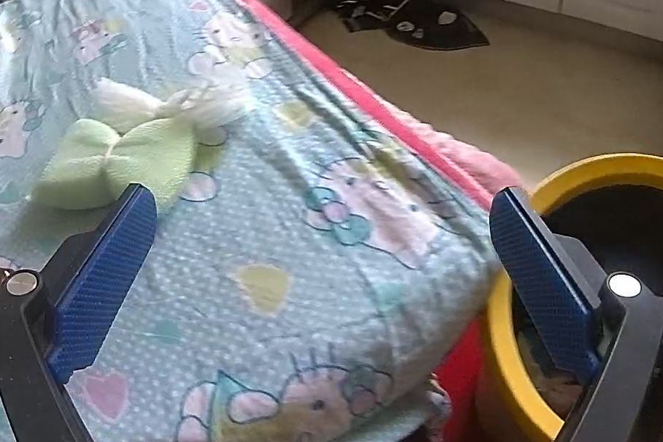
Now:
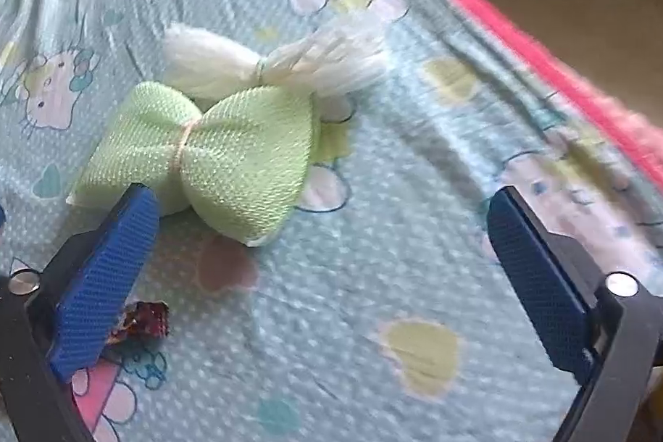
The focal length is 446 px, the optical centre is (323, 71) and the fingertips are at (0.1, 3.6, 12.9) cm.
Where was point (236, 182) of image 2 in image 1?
[141, 175]
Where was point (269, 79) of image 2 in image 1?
[166, 114]
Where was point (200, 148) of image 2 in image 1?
[119, 156]
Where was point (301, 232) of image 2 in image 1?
[186, 214]
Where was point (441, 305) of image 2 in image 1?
[277, 255]
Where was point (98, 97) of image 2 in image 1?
[46, 134]
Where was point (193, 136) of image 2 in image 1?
[114, 149]
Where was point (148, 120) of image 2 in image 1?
[84, 142]
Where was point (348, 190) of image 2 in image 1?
[218, 187]
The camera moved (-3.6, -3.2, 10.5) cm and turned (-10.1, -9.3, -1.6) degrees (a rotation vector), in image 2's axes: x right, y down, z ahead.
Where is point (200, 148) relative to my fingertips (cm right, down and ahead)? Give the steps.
In image 1: (119, 156)
Lens distortion: too large to triangulate
Depth by eye ≈ 20.1 cm
Right of the camera ≈ -5.8 cm
Down from the camera ≈ 3.6 cm
From the fingertips = (right, down, depth) - fingertips = (-5.8, 3.6, 20.1) - (0.1, 3.6, 12.9) = (-5.9, 0.0, 7.2) cm
Between the fingers? no
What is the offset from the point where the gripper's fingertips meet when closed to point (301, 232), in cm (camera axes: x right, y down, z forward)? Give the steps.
In image 1: (186, 214)
Lens distortion: significant, but it mostly cancels in the depth
Without the rotation = (186, 214) rotated by (10.1, 9.3, 1.6) degrees = (263, 125)
Shift in y = 125 - 232 = -107 px
Pixels from centre = 125 - 71 = 54 px
Depth = (focal length · move down - pixels from centre · move ahead) / shift = (446 · (-3.2) - 54 · 10.5) / (-107) = (-1427.2 - 567) / (-107) = -1994.2 / (-107) = 18.6 cm
Right of the camera ≈ -0.9 cm
Down from the camera ≈ 7.1 cm
From the fingertips = (right, down, depth) - fingertips = (-0.9, 7.1, 18.6) - (0.1, 3.6, 12.9) = (-1.0, 3.5, 5.7) cm
Between the fingers? no
